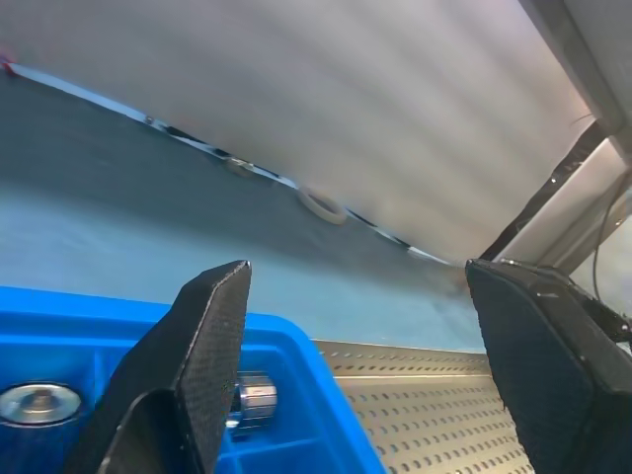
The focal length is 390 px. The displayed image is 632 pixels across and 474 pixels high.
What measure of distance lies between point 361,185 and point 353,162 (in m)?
0.055

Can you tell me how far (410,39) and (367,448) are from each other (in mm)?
587

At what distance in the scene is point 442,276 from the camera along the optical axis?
0.796 m

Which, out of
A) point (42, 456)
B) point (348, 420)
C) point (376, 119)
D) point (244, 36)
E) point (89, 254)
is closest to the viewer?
point (42, 456)

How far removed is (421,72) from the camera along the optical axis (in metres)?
0.632

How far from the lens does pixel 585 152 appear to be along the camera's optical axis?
0.878 meters

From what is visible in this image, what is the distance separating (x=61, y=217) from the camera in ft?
0.931

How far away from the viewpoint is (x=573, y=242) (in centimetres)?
103.4

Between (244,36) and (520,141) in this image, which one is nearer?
(244,36)

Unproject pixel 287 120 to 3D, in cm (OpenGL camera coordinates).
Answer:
(-4.2, 18.4, -60.5)

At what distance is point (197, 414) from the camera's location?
0.211ft

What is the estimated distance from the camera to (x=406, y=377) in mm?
390

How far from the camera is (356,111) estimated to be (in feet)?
2.094

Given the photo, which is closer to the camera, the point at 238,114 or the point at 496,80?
the point at 238,114

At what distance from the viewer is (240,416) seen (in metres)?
0.191

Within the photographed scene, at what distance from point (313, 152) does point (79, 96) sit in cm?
34.3

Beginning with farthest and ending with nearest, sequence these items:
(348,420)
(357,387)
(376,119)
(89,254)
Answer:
(376,119), (357,387), (89,254), (348,420)

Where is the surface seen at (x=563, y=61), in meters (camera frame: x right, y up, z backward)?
(0.401, 0.286, -0.614)

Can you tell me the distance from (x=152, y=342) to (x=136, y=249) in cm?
26.2

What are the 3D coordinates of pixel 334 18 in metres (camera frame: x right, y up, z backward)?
(0.028, 0.307, -0.534)

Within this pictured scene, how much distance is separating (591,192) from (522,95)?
1.375ft

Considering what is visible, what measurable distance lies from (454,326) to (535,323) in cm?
54.8

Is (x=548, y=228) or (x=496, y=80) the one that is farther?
(x=548, y=228)
